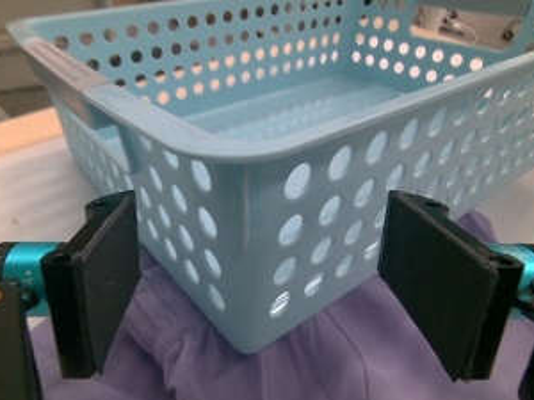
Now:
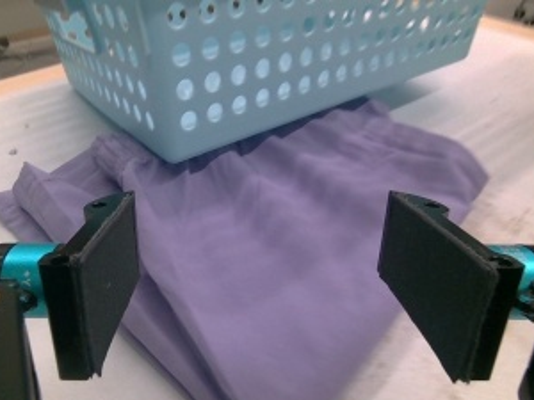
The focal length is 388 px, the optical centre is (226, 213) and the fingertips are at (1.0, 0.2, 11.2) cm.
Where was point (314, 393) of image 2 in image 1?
out of view
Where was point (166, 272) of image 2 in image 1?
out of view
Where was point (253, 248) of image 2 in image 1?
out of view
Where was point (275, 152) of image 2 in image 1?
[361, 298]
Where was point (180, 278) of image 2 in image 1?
out of view
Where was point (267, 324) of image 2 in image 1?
out of view
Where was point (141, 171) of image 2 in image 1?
[198, 361]
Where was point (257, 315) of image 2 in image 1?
out of view
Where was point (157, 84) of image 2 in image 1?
[248, 271]
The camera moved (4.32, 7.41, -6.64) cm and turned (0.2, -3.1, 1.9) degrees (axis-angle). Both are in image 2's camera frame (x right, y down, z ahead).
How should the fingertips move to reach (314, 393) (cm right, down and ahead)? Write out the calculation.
In image 1: out of view, so can't triangulate
Depth ≈ 13.8 cm
Right of the camera = (x - centre x) * depth / focal length = (314 - 226) * 13.8 / 388 = 3.1 cm
Down from the camera = (y - centre y) * depth / focal length = (393 - 213) * 13.8 / 388 = 6.4 cm
Offset = (right, down, depth) - fingertips = (3.1, 6.4, 13.8) - (1.0, 0.2, 11.2) = (2.1, 6.2, 2.6) cm
Is that point where the fingertips would close? no
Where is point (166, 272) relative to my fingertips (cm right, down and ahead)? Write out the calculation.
In image 1: out of view, so can't triangulate
Depth ≈ 15.9 cm
Right of the camera = (x - centre x) * depth / focal length = (166 - 226) * 15.9 / 388 = -2.5 cm
Down from the camera = (y - centre y) * depth / focal length = (272 - 213) * 15.9 / 388 = 2.4 cm
Offset = (right, down, depth) - fingertips = (-2.5, 2.4, 15.9) - (1.0, 0.2, 11.2) = (-3.5, 2.2, 4.7) cm
Is that point where the fingertips would close? no
